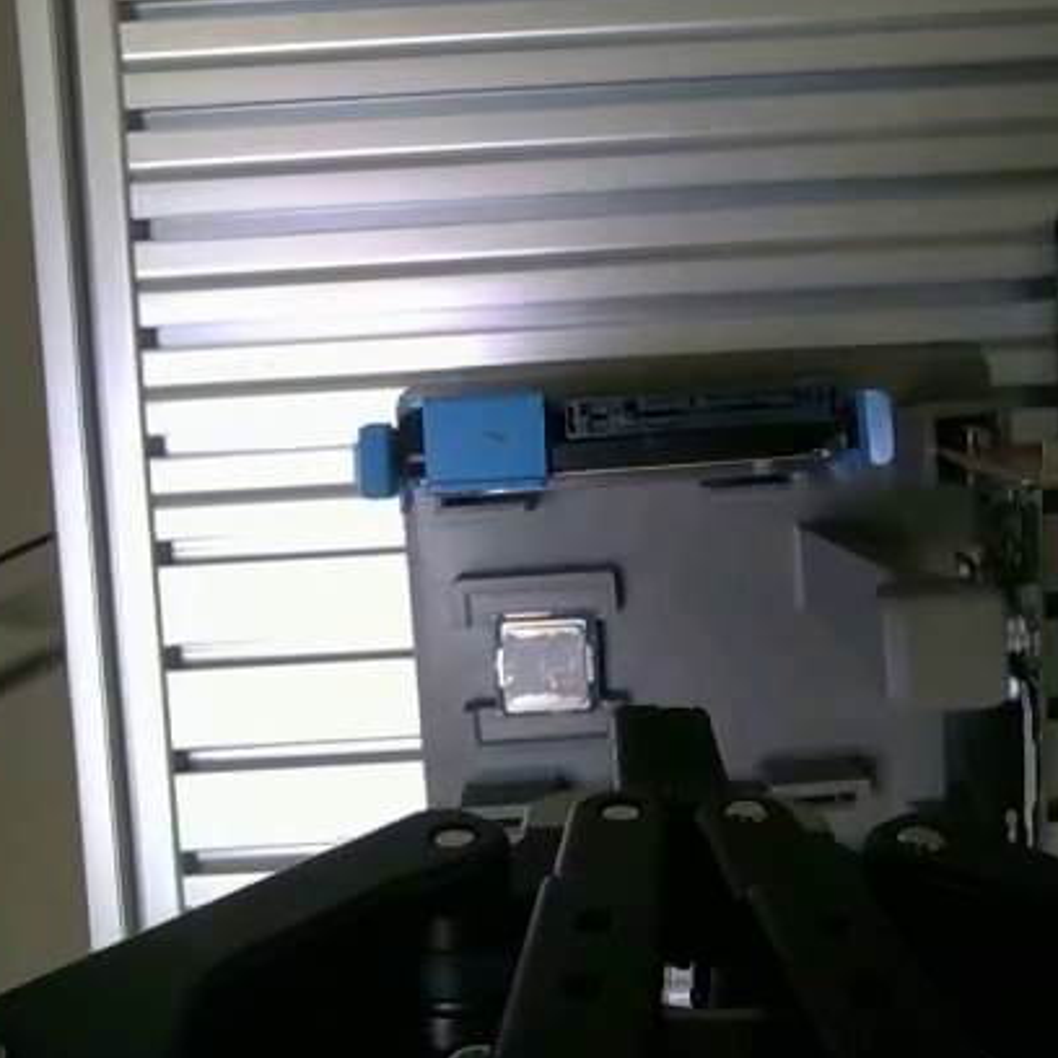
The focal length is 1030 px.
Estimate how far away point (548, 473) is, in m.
0.223
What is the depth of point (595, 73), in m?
0.373
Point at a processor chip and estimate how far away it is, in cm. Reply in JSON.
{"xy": [548, 654], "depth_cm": 36.3}
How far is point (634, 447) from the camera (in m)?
0.225
